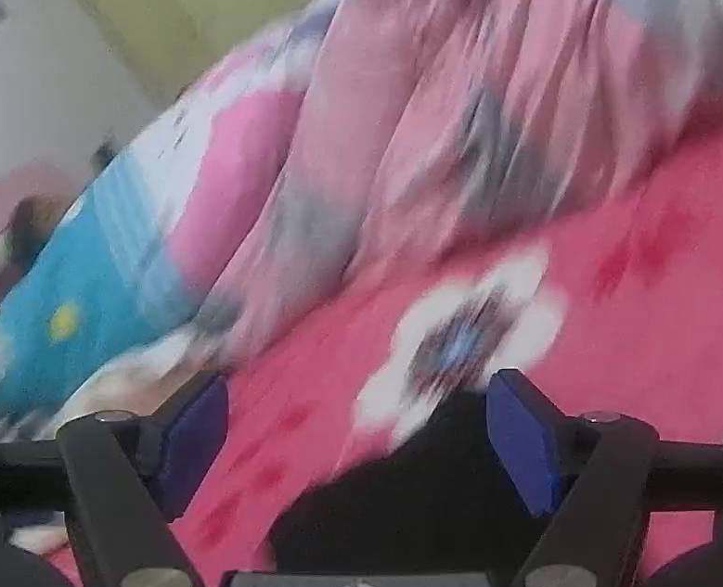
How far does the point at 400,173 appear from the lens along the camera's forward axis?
847 mm

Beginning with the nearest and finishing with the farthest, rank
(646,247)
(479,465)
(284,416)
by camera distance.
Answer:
(479,465)
(646,247)
(284,416)

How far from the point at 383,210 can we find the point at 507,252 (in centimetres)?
19.3

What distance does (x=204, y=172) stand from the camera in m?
0.995

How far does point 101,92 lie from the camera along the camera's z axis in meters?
2.272

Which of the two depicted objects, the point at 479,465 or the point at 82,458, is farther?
the point at 479,465

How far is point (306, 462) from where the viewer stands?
667mm

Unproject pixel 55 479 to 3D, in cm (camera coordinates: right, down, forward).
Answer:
(-3.8, 2.4, 8.0)

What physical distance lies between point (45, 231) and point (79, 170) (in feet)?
2.002

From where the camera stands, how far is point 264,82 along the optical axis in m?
0.983

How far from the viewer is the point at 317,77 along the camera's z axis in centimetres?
93.2

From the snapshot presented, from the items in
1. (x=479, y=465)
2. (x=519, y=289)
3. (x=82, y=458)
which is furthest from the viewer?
(x=519, y=289)

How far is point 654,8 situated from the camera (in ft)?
1.906

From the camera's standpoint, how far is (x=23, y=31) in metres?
2.080

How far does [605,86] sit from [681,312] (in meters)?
0.270

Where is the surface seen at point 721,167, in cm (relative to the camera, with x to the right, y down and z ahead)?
(32.9, -10.8, 56.4)

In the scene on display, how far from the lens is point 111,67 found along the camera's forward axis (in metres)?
2.368

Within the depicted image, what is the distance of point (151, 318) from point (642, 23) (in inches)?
30.33

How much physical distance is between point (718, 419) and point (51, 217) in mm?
1560

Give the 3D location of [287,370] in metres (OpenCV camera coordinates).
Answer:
(-0.093, 0.098, 0.872)

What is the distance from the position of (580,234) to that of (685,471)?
606 mm

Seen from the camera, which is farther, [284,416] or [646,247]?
[284,416]

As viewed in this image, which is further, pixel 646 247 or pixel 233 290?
pixel 233 290
